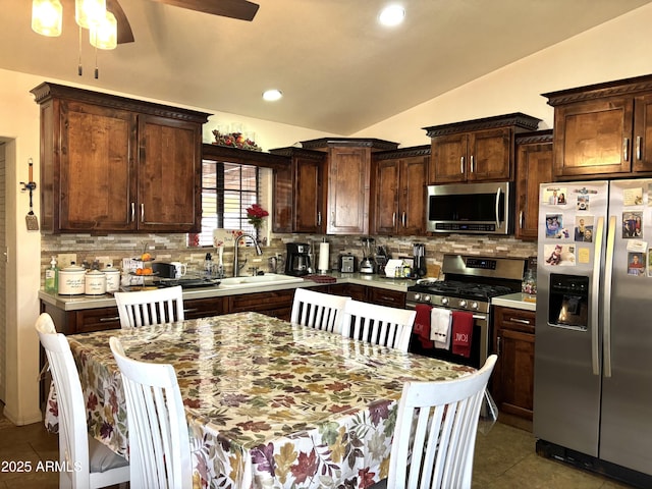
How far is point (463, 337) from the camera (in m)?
3.64
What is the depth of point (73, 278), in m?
3.30
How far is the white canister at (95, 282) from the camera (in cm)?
333.4
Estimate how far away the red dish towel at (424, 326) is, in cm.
386.1
